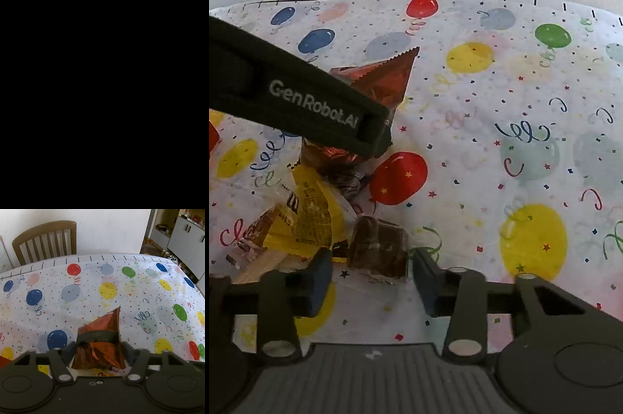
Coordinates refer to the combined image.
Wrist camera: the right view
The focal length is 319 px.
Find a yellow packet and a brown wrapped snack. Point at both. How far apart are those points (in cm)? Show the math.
Yellow packet: pixel (311, 213), depth: about 16.5 cm
Brown wrapped snack: pixel (380, 246), depth: about 14.9 cm
Gap across the image: about 3.8 cm
Depth gap = 16.5 - 14.9 = 1.6 cm
Distance = sqrt(gap across the image^2 + depth gap^2) = sqrt(3.8^2 + 1.6^2) = 4.1 cm
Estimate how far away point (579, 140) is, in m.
0.186
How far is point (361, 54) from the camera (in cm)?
29.4
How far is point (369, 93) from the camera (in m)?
0.164
